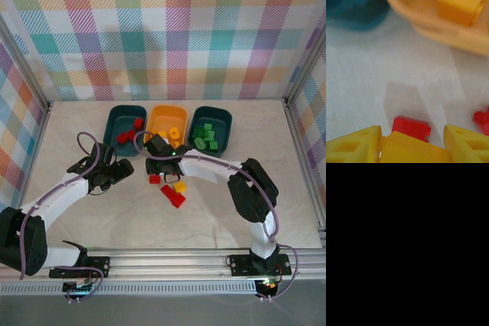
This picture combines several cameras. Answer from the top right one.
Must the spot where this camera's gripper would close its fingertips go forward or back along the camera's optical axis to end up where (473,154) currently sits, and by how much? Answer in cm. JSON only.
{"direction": "back", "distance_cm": 3.7}

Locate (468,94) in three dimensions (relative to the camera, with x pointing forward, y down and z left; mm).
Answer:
(150, 15, -70)

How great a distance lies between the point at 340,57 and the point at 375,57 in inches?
2.12

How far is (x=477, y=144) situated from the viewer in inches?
2.74

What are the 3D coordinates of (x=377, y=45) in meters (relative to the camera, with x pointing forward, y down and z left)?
(0.179, -0.048, 0.040)

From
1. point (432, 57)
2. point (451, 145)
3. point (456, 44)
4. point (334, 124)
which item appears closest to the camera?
point (451, 145)

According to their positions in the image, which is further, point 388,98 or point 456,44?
point 388,98

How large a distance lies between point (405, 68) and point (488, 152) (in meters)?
0.127

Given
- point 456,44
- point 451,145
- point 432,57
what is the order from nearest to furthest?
point 451,145, point 456,44, point 432,57

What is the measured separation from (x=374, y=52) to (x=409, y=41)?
0.049 m

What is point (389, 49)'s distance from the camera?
175 millimetres

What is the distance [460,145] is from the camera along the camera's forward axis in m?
0.064

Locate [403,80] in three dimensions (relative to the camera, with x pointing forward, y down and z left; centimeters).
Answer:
(16.8, -0.1, 0.4)

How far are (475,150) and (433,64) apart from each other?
11.5 centimetres

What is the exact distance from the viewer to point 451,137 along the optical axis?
0.249ft

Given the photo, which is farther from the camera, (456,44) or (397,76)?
(397,76)

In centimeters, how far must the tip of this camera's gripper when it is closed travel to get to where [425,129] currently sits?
5.6

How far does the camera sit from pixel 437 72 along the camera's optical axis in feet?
0.523

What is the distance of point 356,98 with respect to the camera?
0.182 meters

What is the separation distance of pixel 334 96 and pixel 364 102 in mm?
48

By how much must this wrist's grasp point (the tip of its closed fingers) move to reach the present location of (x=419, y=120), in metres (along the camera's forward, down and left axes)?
(0.068, 0.012, -0.011)

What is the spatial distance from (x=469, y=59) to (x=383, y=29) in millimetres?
116

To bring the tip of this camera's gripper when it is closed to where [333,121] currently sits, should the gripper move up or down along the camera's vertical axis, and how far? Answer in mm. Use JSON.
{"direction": "down", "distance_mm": 21}

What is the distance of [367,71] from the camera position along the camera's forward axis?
18.0 cm

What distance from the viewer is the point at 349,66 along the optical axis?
0.187 metres

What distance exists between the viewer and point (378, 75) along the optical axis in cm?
17.7
